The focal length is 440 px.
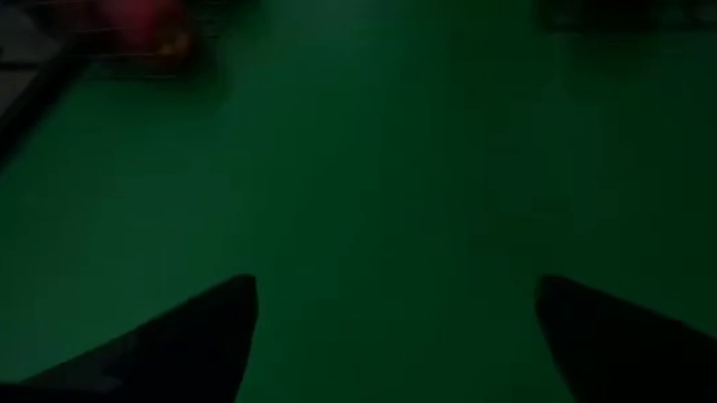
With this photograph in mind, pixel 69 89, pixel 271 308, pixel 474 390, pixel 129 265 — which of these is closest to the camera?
pixel 474 390

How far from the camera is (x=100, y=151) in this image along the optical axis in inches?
14.79

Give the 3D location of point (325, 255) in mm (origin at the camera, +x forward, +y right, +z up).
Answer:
(256, -19, -32)

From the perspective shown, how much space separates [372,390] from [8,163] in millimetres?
402

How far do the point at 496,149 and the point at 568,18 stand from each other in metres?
0.13

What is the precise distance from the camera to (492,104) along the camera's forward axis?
29.1 cm

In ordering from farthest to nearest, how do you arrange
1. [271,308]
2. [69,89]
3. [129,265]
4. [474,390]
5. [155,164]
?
1. [69,89]
2. [155,164]
3. [129,265]
4. [271,308]
5. [474,390]

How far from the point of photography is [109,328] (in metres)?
0.27

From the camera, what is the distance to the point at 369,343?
0.22 meters

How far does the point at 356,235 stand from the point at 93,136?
11.06 inches

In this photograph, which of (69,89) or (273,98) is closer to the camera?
(273,98)

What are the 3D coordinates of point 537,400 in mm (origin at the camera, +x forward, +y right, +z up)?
(185, 79, -87)

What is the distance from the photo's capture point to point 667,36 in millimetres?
285

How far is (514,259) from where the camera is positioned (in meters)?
0.23

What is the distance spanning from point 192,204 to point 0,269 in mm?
158

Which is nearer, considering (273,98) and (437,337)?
(437,337)

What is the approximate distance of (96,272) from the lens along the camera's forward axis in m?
0.30

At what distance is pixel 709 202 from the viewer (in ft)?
0.70

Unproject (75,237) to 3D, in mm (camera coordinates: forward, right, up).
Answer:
(321, -210, -27)

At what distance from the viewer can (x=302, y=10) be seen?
0.42 metres

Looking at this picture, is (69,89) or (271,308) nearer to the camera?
(271,308)

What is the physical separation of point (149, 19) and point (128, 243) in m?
0.19

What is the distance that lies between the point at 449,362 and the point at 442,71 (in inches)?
8.21
